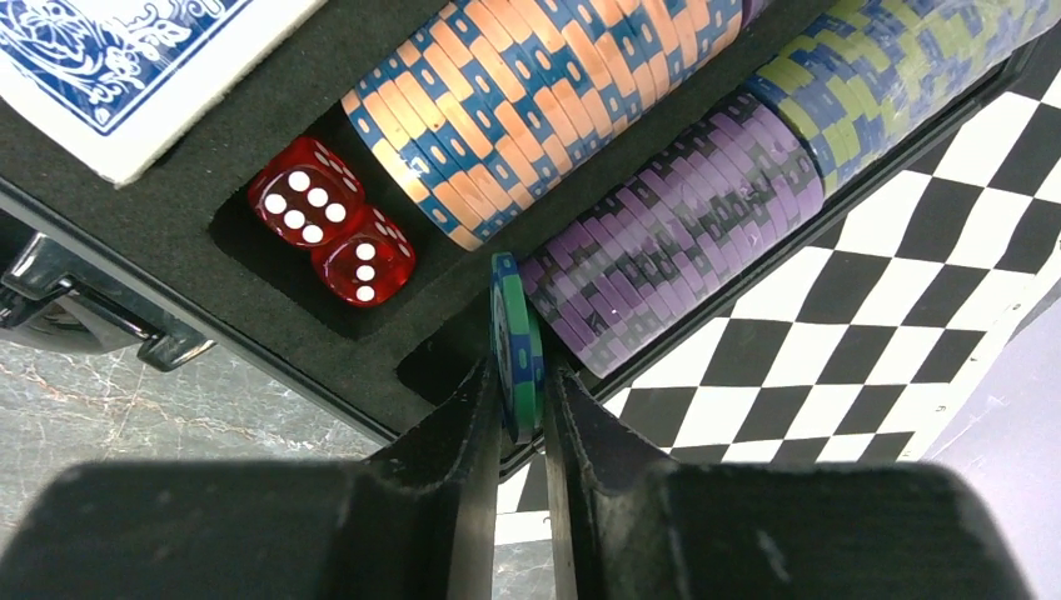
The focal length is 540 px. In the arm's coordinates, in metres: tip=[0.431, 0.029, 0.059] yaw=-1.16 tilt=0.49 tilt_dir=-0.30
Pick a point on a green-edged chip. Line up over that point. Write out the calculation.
Green-edged chip: at (516, 338)
Where the gripper would land: (478, 286)
Gap right in the image ≈ -0.010 m (as if seen from straight overhead; perspective puts the point's pixel right of the landing spot)
Gap up in the image ≈ 0.026 m (as if seen from straight overhead; perspective puts the point's pixel below the landing spot)
Image right, in the arm's axes = (cos(yaw), sin(yaw)) = (cos(-1.16), sin(-1.16)) = (0.399, -0.917)
Image up, in the arm's axes = (-sin(yaw), cos(yaw)) = (0.917, 0.399)
Move = gap right × image right + gap up × image up = -0.010 × (0.399, -0.917) + 0.026 × (0.917, 0.399) = (0.020, 0.020) m
Goal = tip + move = (0.431, 0.029) + (0.020, 0.020) = (0.451, 0.049) m
Length of the move = √(0.020² + 0.020²) = 0.028 m
Already lined up (within 0.02 m)? 0.028 ≥ 0.02, so no
